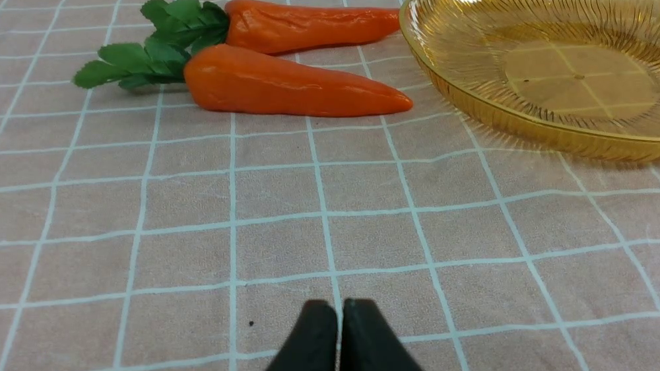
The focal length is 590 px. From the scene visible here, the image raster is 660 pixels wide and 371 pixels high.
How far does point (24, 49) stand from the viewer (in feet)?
1.47

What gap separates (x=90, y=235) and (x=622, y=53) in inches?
14.99

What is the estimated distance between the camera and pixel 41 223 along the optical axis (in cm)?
31.0

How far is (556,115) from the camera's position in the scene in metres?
0.38

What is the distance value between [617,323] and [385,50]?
0.26 meters

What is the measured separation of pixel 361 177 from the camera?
337 mm

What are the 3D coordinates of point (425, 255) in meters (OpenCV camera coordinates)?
(0.047, 0.034, 0.294)

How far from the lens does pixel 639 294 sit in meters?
0.28

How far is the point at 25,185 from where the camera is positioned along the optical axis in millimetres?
332

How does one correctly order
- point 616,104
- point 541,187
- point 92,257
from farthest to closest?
point 616,104 > point 541,187 > point 92,257

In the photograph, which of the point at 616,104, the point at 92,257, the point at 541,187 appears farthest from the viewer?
the point at 616,104

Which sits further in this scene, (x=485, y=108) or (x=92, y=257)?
(x=485, y=108)

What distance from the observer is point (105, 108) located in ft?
1.28

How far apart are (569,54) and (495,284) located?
0.763ft

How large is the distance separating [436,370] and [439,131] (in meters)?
0.17

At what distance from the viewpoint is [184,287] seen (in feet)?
0.91

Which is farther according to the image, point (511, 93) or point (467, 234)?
point (511, 93)

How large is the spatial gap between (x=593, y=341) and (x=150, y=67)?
0.30 m

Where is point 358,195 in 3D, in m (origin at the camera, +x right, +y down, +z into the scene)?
(0.015, 0.005, 0.327)

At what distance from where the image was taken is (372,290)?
0.28 metres

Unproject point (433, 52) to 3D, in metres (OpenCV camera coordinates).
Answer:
(0.074, -0.095, 0.427)

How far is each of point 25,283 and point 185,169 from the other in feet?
0.34

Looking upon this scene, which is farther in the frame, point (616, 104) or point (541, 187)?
point (616, 104)
